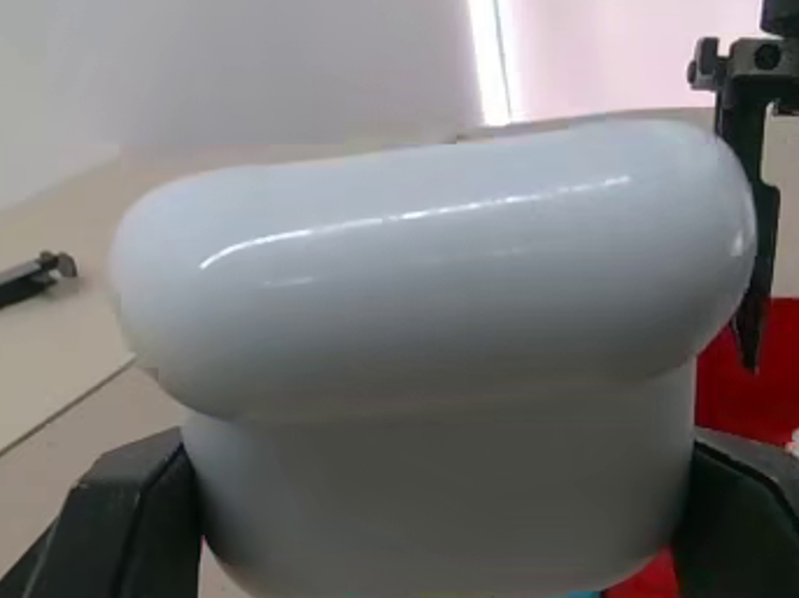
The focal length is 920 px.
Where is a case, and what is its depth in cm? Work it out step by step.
Location: (439, 382)
Opposite edges: (187, 409), (709, 340)
Size in the image = √((709 - 187)² + (409 - 340)²) = 527 px
Real size ≈ 4.2 cm
Depth = focal length × real size / size in the image = 920 × 4.2 / 527 = 7.3 cm
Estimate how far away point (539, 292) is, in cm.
6.8
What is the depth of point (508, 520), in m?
0.088
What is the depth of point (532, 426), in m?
0.083
